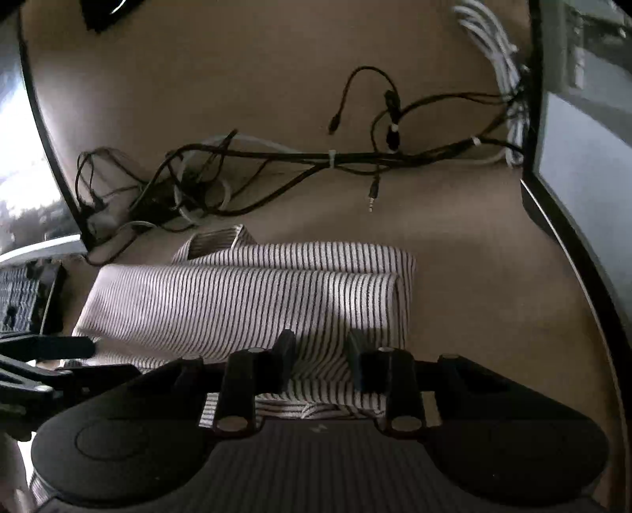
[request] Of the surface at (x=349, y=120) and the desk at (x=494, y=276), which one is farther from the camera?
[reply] The surface at (x=349, y=120).
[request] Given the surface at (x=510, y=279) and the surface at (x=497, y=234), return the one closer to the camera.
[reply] The surface at (x=510, y=279).
